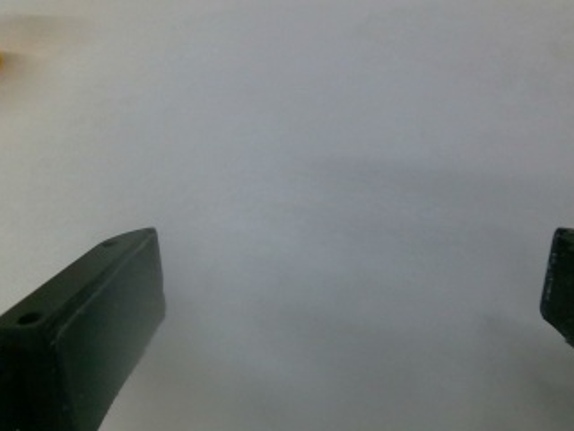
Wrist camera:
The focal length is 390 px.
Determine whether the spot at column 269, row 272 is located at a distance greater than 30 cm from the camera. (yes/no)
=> No
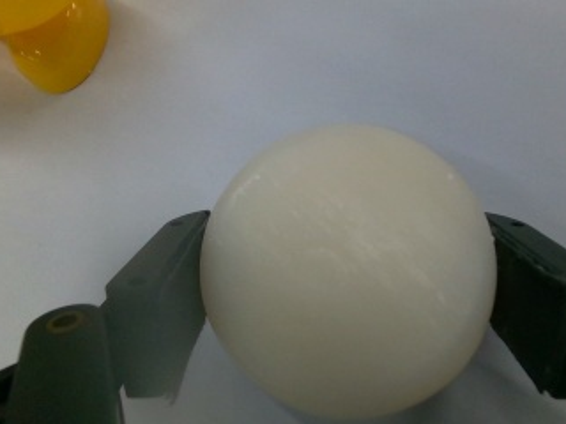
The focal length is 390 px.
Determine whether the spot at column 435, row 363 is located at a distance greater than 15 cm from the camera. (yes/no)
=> No
